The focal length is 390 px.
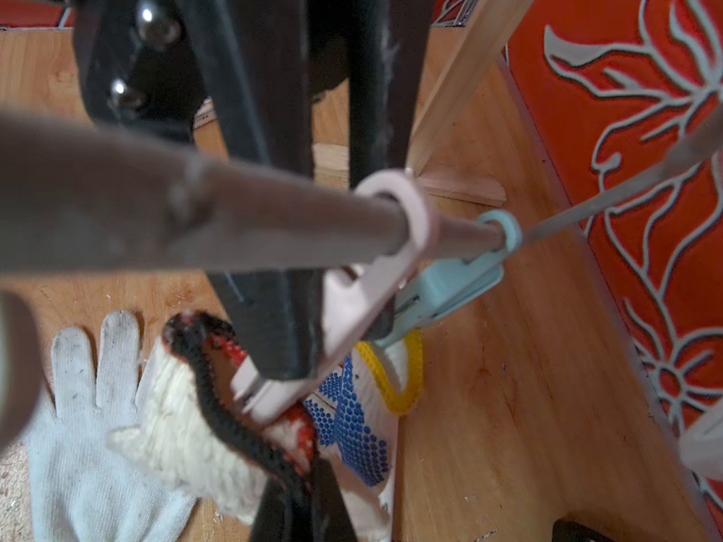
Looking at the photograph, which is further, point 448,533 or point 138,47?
point 448,533

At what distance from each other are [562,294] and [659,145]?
15.5 cm

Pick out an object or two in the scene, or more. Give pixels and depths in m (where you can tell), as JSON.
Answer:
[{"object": "blue-dotted glove", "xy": [352, 409]}, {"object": "teal clip", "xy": [448, 285], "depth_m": 0.140}, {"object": "off-white glove", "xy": [190, 439], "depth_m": 0.084}]

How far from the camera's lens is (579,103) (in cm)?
48.5

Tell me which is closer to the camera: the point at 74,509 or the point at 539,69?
the point at 74,509

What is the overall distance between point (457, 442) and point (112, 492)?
27.7 centimetres

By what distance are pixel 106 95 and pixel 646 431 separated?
48.1 cm

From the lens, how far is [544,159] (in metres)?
0.507

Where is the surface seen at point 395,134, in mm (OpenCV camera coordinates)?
(6, -25, 76)

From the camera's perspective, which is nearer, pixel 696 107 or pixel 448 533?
pixel 448 533

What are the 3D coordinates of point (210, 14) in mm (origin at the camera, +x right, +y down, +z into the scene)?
(-20, -32, 48)

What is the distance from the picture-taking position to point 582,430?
0.385 m

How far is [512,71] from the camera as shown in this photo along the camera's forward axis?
567 millimetres

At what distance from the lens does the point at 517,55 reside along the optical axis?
1.830ft

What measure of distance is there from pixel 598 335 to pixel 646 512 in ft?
0.464

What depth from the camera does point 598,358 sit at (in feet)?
1.368

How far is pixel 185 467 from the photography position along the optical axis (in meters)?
0.085

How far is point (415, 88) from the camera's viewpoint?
0.079 m
